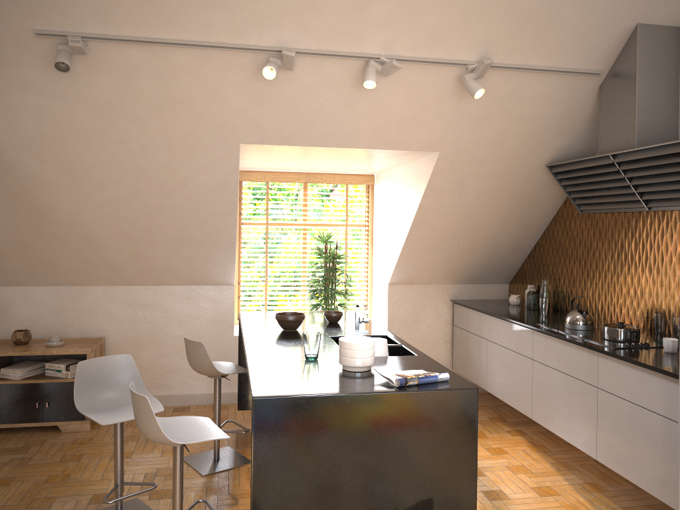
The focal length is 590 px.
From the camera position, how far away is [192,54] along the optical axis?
348cm

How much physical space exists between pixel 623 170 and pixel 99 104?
3388mm

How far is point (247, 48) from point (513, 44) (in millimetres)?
1646

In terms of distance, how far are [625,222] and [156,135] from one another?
333 centimetres

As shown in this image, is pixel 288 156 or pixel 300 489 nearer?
pixel 300 489

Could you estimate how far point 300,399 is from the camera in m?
2.46

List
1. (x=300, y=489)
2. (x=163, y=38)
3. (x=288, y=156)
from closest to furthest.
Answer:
(x=300, y=489) < (x=163, y=38) < (x=288, y=156)

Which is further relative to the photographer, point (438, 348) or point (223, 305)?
point (438, 348)

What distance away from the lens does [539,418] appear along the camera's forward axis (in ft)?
13.7

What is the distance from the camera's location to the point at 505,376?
4.69 m

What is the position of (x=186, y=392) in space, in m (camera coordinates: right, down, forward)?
(-1.39, 1.47, 5.32)

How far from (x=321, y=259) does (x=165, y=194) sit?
7.10ft

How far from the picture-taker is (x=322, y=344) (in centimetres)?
355

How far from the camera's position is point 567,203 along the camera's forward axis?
194 inches

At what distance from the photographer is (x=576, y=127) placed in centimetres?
431

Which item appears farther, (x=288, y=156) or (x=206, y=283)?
(x=206, y=283)

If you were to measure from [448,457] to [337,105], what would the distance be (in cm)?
230

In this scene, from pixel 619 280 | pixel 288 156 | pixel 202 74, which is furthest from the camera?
pixel 288 156

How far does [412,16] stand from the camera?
3449mm

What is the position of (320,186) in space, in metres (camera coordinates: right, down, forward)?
(-0.21, -0.46, 6.22)

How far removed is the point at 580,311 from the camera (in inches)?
162

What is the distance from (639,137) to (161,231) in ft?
11.5

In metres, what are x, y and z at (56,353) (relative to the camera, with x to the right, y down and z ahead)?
(-2.19, 0.96, 4.55)
